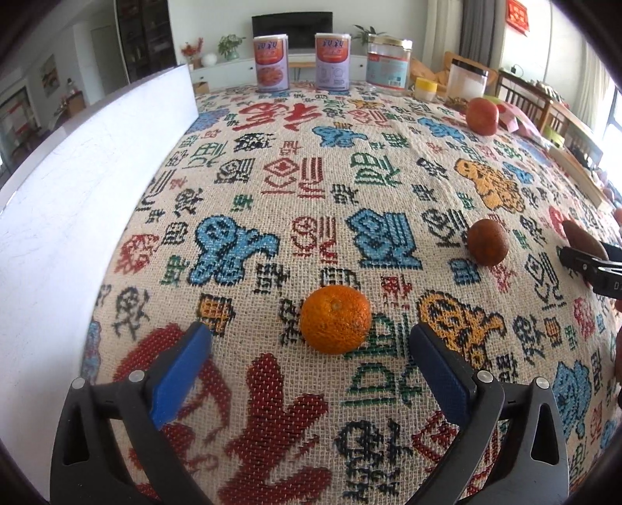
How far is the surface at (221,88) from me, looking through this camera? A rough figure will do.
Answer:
211 centimetres
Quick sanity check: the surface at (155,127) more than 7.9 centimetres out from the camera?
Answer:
Yes
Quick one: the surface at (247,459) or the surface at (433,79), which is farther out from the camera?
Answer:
The surface at (433,79)
